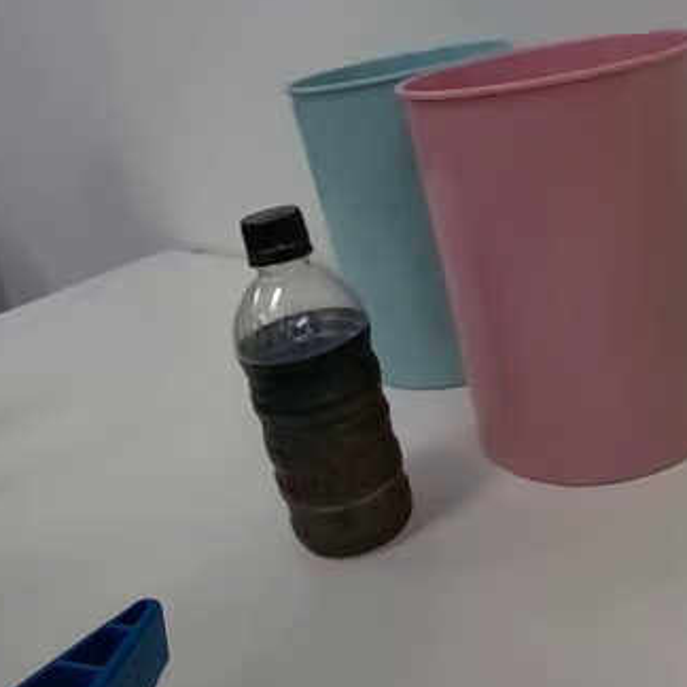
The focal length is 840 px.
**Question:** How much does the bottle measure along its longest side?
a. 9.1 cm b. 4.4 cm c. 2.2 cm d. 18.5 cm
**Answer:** d. 18.5 cm

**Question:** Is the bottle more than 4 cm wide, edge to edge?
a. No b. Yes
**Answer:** b. Yes

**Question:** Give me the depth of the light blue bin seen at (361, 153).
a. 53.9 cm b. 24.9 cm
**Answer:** a. 53.9 cm

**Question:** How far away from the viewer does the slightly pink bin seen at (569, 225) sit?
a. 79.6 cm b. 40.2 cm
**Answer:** b. 40.2 cm

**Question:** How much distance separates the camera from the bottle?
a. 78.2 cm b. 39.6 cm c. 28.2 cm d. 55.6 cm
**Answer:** b. 39.6 cm

